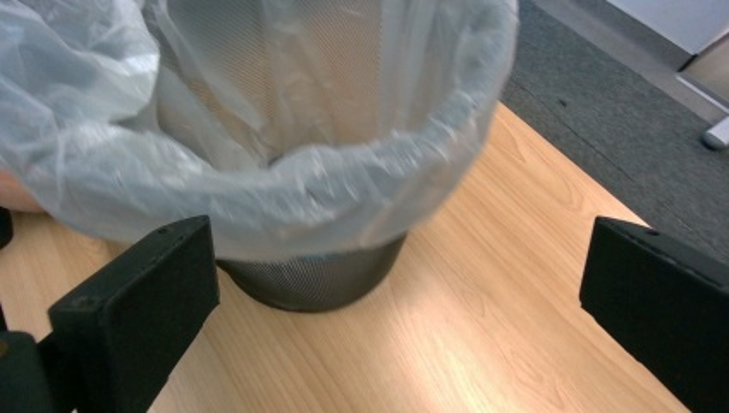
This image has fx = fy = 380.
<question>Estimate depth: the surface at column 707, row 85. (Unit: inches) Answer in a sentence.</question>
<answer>Looking through the camera, the surface at column 707, row 85 is about 51.6 in away.</answer>
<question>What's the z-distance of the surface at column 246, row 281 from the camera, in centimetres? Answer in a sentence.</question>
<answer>In this image, the depth of the surface at column 246, row 281 is roughly 34.3 cm.</answer>
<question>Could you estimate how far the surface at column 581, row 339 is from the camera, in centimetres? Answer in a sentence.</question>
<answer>The distance from the camera to the surface at column 581, row 339 is 35.3 cm.</answer>
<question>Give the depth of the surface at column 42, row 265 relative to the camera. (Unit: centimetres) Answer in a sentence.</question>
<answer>The surface at column 42, row 265 sits 39.3 cm from the camera.</answer>
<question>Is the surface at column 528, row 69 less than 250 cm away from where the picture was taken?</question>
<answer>Yep</answer>
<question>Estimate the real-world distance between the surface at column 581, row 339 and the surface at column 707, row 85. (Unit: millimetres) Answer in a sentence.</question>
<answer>The distance of the surface at column 581, row 339 from the surface at column 707, row 85 is about 1492 mm.</answer>
